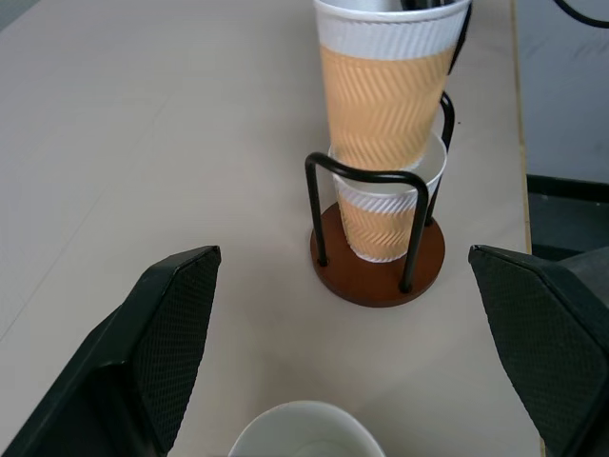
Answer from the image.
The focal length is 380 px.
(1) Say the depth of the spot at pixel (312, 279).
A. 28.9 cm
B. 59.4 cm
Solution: A
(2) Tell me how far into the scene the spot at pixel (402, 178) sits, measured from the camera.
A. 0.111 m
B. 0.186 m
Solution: B
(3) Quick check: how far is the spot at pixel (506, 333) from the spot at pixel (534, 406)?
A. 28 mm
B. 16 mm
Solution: B
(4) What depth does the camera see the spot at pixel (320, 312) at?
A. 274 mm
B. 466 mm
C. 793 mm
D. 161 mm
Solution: A
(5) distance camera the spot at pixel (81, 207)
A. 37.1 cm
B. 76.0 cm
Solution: A
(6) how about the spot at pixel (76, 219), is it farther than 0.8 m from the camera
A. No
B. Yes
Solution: A
